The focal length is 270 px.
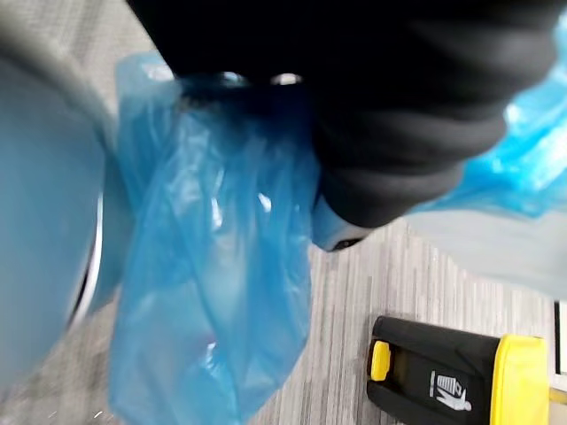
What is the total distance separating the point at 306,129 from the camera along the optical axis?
0.080 m

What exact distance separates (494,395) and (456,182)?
0.806 metres

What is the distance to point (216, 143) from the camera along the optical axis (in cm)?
7.0

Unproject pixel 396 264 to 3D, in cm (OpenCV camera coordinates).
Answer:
(42.4, 17.9, 107.3)

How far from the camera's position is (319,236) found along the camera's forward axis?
9.6 centimetres

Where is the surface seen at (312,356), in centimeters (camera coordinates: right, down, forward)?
(6.3, 40.6, 79.2)

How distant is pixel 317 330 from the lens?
809 millimetres

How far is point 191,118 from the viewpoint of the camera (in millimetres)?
71

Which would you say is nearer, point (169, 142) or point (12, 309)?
point (169, 142)

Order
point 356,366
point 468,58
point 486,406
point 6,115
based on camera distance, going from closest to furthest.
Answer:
point 468,58 → point 6,115 → point 486,406 → point 356,366

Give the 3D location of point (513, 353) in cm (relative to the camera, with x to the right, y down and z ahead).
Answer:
(54.1, 32.7, 64.5)

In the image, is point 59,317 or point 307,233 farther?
point 59,317

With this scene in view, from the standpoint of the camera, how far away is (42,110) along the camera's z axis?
0.128 metres

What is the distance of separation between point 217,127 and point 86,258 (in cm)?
11.6

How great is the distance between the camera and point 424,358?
777mm

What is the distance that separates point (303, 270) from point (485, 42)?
0.069 m

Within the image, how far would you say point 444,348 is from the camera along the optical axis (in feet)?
2.436

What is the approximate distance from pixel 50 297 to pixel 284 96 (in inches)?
5.67

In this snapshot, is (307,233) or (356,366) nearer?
(307,233)

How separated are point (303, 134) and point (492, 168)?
55 mm

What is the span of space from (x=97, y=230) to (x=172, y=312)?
0.094 meters

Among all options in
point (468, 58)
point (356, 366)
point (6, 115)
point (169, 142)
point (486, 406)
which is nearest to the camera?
point (468, 58)

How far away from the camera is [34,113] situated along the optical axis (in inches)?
4.90
